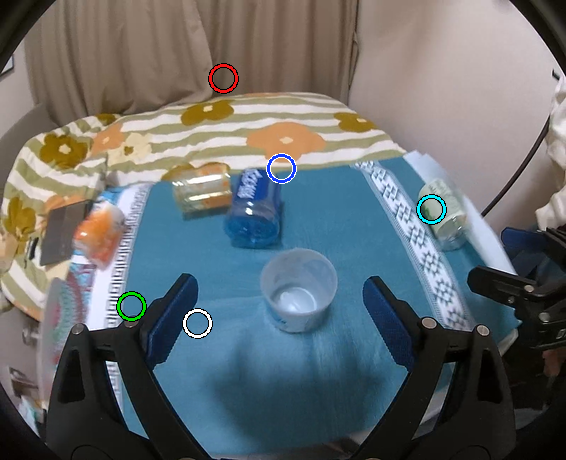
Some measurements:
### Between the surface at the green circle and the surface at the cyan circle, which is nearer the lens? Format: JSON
{"answer": "surface at the green circle"}

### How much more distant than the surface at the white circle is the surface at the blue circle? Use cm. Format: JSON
{"answer_cm": 48.1}

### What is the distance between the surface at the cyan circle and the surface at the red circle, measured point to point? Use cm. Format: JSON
{"answer_cm": 132.8}

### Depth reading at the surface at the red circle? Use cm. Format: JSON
{"answer_cm": 111.9}

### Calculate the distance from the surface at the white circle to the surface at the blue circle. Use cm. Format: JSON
{"answer_cm": 56.0}

